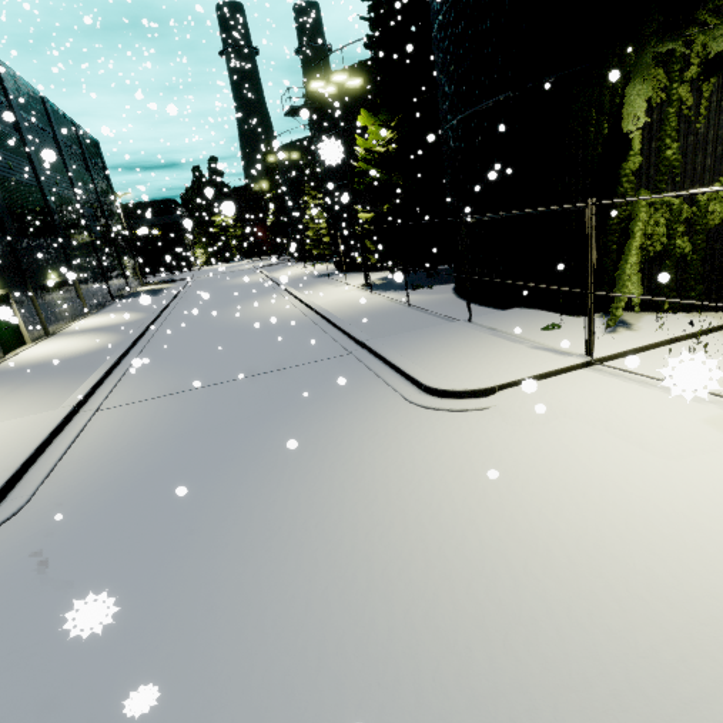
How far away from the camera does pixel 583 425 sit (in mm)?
6849

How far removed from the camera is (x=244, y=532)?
573cm

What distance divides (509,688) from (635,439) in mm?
4249

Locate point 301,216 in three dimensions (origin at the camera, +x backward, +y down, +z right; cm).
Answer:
(-5246, -1593, -645)

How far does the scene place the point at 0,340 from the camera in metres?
21.1

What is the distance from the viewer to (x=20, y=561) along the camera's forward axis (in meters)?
6.01

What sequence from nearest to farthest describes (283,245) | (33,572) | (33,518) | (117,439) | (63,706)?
(63,706), (33,572), (33,518), (117,439), (283,245)

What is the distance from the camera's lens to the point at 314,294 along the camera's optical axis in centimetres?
2738

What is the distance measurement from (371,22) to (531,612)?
25238 mm

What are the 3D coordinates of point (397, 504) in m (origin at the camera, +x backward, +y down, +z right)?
(-5.73, 1.84, 0.47)

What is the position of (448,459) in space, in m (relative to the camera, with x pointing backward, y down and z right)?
(-6.57, 1.47, 1.29)

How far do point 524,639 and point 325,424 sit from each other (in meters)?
5.52

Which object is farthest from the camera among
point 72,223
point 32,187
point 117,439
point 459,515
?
point 72,223

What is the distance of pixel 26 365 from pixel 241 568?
18275mm

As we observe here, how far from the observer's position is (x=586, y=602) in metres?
3.79

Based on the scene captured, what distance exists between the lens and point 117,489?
293 inches

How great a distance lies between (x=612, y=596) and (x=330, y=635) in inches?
100

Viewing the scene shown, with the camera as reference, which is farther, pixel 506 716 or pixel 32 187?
pixel 32 187

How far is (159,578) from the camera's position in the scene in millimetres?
5172

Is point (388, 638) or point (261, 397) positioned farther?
point (261, 397)

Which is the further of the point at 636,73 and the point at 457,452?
the point at 636,73

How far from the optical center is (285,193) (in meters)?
54.3

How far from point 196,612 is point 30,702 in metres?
1.37
